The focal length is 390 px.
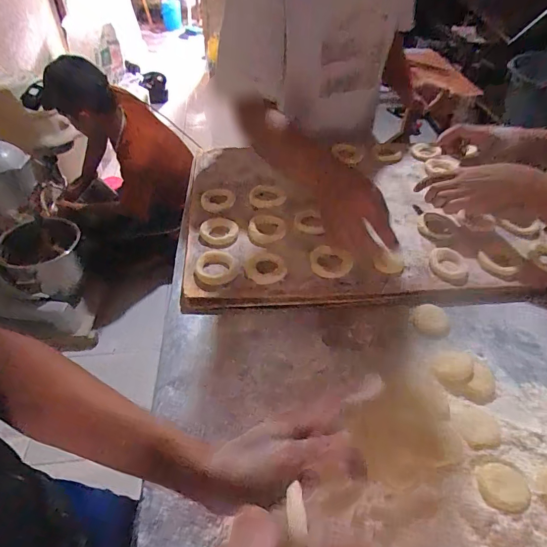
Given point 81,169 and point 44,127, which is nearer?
point 44,127

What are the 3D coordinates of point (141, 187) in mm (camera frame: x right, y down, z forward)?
(-542, -353, 1620)

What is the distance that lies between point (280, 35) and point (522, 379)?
79.8cm

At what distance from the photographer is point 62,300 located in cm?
149.3

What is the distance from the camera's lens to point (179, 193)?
5.229ft

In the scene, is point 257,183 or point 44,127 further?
point 44,127

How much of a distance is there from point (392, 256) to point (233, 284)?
251mm

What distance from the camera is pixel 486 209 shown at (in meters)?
0.677

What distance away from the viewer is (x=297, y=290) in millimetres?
584

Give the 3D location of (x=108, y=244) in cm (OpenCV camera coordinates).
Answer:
(-73.7, -13.2, 176.5)

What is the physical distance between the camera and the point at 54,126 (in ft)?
4.682

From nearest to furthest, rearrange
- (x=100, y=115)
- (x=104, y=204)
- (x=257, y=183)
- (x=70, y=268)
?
1. (x=257, y=183)
2. (x=100, y=115)
3. (x=70, y=268)
4. (x=104, y=204)

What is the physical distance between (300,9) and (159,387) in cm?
71.4

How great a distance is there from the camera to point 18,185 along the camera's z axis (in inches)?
49.71

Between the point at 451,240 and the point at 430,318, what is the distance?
171 mm

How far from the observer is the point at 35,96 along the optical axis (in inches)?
50.15

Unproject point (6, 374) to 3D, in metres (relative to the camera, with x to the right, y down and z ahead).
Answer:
(-0.218, 0.082, 0.321)

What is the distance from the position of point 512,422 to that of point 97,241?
1715 millimetres

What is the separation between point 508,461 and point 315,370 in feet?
0.739

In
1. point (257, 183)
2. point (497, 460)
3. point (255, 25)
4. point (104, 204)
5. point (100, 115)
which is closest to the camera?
point (497, 460)

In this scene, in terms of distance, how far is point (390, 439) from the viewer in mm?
428

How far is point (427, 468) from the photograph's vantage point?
16.11 inches

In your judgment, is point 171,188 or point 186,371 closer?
point 186,371
